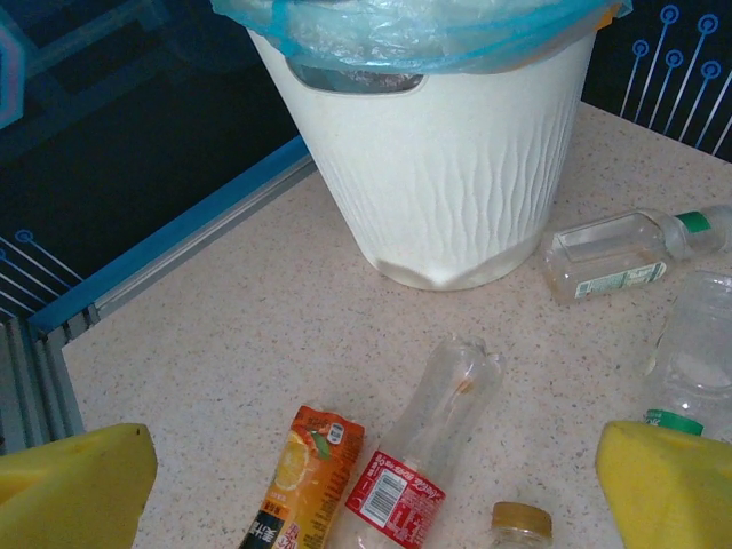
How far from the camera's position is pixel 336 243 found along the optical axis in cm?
53.2

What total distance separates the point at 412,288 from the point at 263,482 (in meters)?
0.233

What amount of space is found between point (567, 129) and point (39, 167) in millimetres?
555

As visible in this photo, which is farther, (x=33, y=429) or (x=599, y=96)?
(x=599, y=96)

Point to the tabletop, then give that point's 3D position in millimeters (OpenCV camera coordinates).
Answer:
(229, 343), at (-151, 70, 487)

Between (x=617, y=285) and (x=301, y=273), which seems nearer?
(x=617, y=285)

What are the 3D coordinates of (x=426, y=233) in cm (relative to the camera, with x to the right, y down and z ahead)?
(4.9, -3.8, 37.6)

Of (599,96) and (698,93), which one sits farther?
(599,96)

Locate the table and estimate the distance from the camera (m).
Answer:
(206,378), 0.469 m

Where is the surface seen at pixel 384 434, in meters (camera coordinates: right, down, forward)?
(0.015, 0.137, 0.394)

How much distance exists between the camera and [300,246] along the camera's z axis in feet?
1.780

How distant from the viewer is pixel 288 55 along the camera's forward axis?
24.9 centimetres

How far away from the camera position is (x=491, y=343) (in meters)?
0.419

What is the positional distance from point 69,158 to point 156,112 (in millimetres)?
113

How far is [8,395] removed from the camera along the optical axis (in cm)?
51.7

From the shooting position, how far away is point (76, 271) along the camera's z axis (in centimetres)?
60.6

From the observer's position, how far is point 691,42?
43.2 cm

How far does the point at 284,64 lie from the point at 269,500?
305 millimetres

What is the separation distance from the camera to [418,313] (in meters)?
0.454
